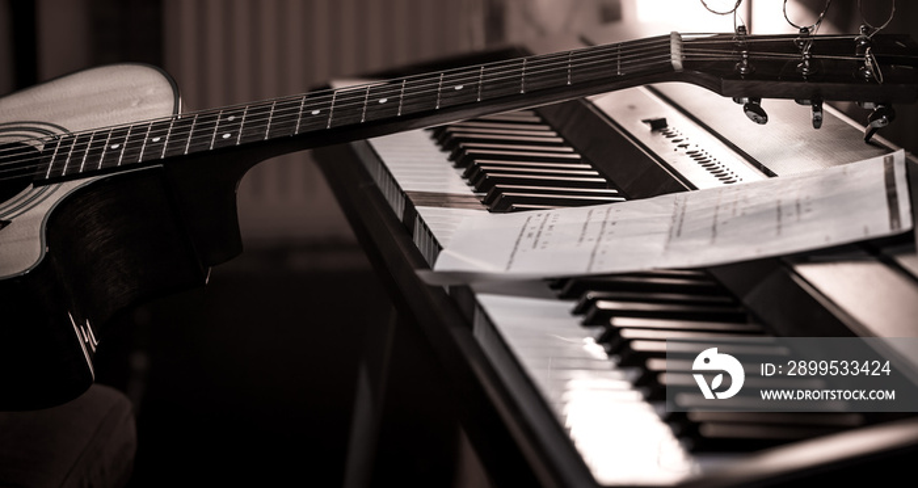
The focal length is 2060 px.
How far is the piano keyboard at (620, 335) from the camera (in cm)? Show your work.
Edges: (372, 256), (917, 256)
True size ~ 32.4 cm
Apparent size = 917 - 372 = 545 px
Depth = focal length * true size / apparent size = 2060 * 32.4 / 545 = 122.5 cm
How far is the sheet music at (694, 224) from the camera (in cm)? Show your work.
Edges: (418, 274), (912, 203)
True size ~ 30.3 cm
Apparent size = sqrt((912 - 418)**2 + (274 - 203)**2) = 499 px
Depth = focal length * true size / apparent size = 2060 * 30.3 / 499 = 125.1 cm
